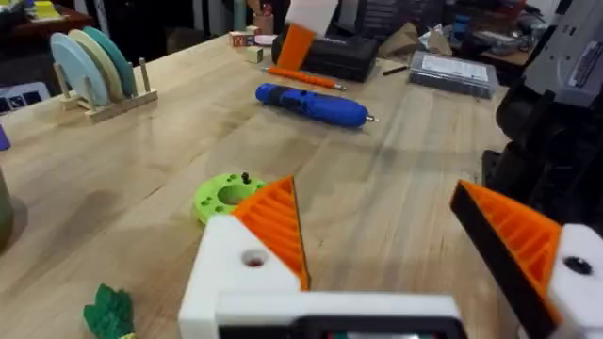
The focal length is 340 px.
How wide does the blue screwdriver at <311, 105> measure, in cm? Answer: ~4.5 centimetres
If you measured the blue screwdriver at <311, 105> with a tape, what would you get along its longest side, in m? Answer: ~0.211 metres
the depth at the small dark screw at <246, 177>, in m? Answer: ~0.417 metres
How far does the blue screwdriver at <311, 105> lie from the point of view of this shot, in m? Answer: ~0.593 metres
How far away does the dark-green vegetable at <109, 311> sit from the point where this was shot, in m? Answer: ~0.267 metres
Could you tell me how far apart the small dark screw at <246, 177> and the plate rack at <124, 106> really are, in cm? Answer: ~29.7 centimetres
